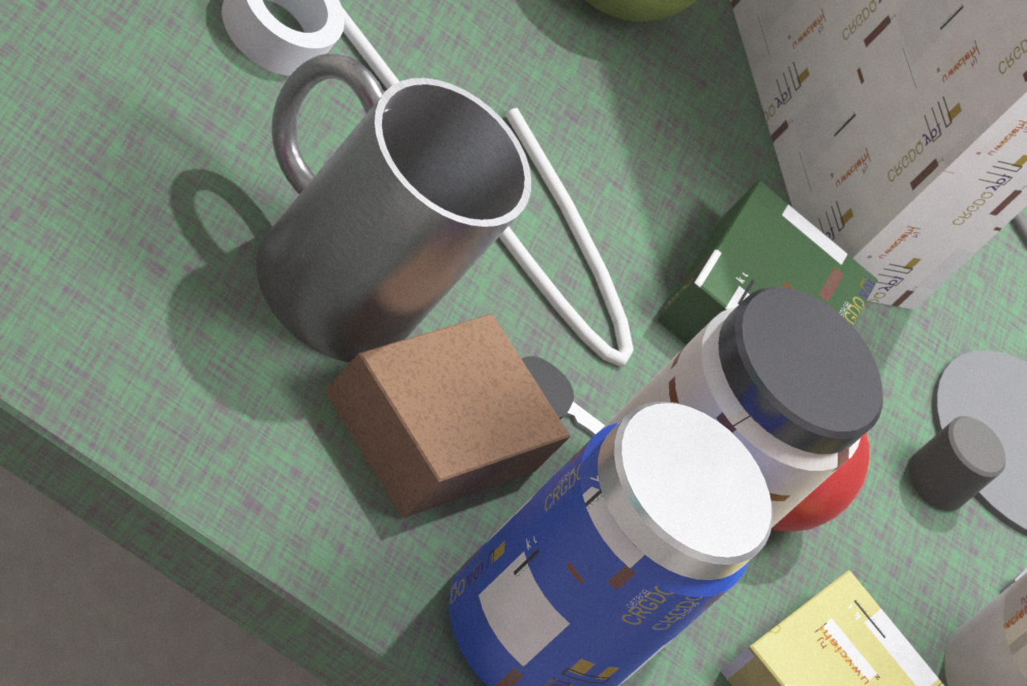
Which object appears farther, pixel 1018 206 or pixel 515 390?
pixel 1018 206

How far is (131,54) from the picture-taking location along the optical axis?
1.36m

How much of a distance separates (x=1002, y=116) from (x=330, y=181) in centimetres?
30.6

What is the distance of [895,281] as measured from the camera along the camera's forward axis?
1.51m

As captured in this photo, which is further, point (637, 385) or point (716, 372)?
point (637, 385)

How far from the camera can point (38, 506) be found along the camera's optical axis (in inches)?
78.82

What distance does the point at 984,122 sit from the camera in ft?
4.68

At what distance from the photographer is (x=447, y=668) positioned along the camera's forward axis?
1.26 metres

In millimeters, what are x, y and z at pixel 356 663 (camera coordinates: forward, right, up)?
(1252, -58, -119)

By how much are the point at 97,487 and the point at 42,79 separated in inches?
7.19

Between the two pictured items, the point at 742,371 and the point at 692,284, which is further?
the point at 692,284

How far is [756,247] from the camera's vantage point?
4.758 feet

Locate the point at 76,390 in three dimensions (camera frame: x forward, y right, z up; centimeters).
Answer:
(124.1, -16.0, -1.8)

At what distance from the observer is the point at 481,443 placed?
4.253ft

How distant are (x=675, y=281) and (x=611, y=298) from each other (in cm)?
4.8

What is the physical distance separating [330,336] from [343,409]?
30 millimetres

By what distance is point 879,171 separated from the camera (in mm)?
1479
